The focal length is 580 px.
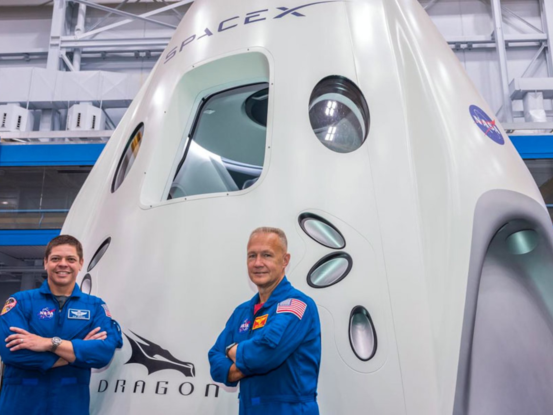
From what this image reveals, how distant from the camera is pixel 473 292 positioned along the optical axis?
3018 mm

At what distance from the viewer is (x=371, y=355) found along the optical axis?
275 centimetres

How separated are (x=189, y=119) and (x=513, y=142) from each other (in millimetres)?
11260

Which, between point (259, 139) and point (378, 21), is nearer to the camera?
point (378, 21)

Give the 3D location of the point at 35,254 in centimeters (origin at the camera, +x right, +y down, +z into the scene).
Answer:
(-689, 134, 1642)

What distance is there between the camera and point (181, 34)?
422cm

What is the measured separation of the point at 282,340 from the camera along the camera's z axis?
2.31 metres

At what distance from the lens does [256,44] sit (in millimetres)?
3656

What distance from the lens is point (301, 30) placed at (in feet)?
11.9

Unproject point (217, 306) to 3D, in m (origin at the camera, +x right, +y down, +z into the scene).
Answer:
(-0.30, 0.50, 2.94)

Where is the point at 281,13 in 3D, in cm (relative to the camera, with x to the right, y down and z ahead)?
(3, -125, 373)

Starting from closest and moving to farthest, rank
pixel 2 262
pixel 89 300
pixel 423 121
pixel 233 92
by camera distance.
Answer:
pixel 89 300
pixel 423 121
pixel 233 92
pixel 2 262

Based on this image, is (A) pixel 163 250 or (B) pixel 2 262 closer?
(A) pixel 163 250

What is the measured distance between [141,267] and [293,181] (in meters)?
0.97

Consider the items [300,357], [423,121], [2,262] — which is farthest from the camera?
[2,262]

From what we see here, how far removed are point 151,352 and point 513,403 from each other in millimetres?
1871

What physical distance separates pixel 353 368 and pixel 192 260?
1006mm

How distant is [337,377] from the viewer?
2.72m

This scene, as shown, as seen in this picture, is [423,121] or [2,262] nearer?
[423,121]

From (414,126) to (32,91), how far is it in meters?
15.0

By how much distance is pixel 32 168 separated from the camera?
1448cm

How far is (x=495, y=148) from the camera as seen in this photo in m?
3.53

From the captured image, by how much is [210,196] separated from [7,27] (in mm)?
17838
